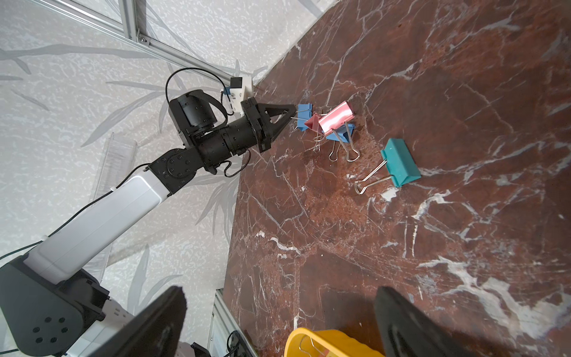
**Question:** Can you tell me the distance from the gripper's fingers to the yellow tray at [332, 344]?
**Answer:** around 17.6 centimetres

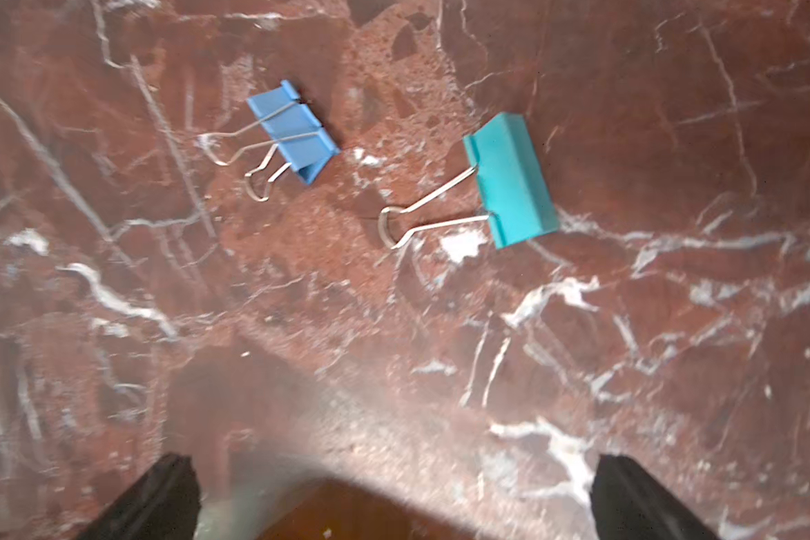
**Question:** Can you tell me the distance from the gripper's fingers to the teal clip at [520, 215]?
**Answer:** around 12.3 centimetres

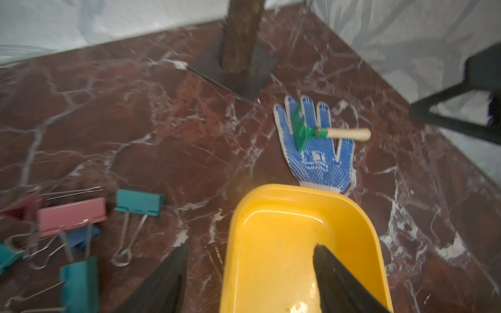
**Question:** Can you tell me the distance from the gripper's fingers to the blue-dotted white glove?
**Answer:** around 23.2 centimetres

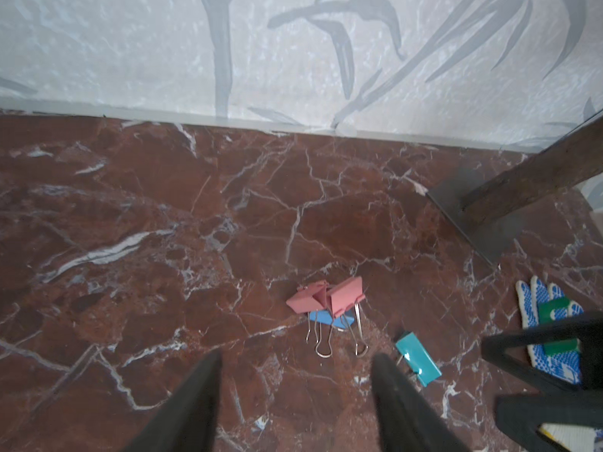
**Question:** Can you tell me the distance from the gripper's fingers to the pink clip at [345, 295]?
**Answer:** around 19.9 centimetres

